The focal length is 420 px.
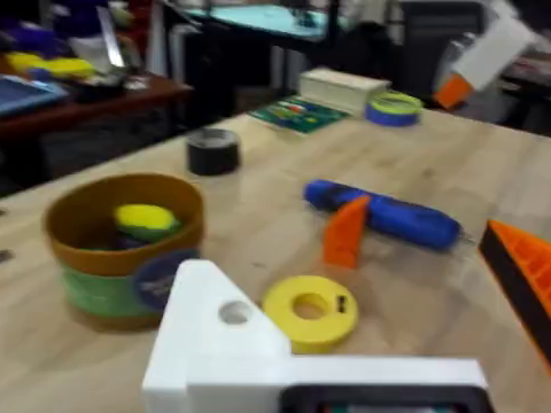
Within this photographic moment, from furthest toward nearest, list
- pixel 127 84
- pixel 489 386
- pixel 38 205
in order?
pixel 127 84 > pixel 38 205 > pixel 489 386

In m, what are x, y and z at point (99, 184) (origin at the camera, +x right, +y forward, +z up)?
(-0.178, 0.429, 0.022)

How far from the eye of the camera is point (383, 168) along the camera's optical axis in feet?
2.286

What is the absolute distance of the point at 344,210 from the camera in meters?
0.452

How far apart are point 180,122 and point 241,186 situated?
2.367 metres

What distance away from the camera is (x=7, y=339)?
1.231 feet

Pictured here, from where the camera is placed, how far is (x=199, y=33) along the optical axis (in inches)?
85.71

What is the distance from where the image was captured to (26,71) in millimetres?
1456

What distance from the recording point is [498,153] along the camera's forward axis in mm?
758

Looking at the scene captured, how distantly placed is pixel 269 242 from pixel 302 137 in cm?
35.7

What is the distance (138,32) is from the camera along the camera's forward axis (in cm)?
264.2

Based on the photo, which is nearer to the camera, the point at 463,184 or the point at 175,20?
the point at 463,184

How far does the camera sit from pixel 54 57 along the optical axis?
5.275ft

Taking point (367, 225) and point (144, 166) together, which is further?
point (144, 166)

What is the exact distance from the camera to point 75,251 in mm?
330

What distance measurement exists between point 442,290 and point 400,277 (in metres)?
0.045

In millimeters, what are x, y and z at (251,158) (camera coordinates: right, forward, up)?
(-40, 720, 82)

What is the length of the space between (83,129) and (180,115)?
72.0 centimetres

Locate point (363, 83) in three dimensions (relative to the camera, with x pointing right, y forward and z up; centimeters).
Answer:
(20.3, 96.0, 28.4)

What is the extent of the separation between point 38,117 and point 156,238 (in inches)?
38.87

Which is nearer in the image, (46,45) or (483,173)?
(483,173)

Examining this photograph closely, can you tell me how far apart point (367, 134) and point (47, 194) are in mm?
568

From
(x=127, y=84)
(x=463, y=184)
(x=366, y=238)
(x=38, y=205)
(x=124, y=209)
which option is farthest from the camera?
(x=127, y=84)
